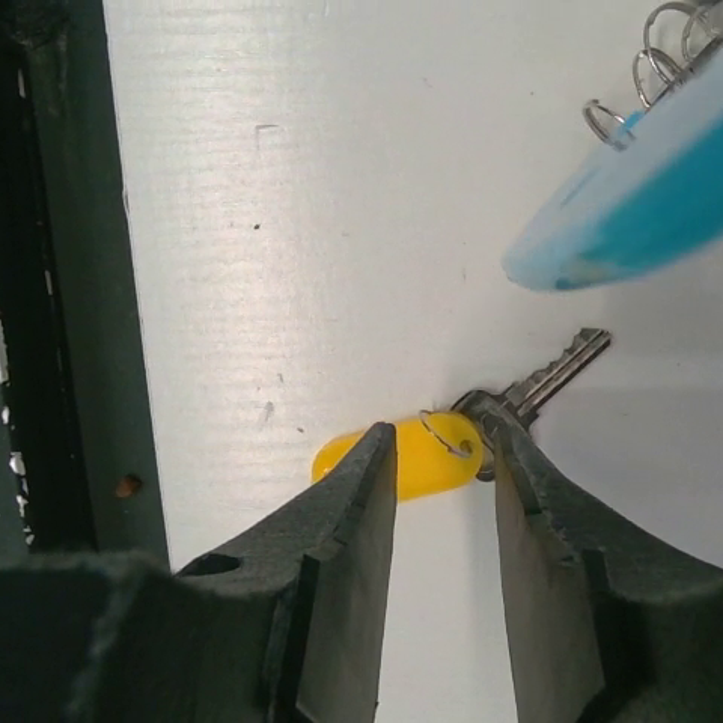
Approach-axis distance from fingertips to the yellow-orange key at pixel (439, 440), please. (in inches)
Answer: 0.3 in.
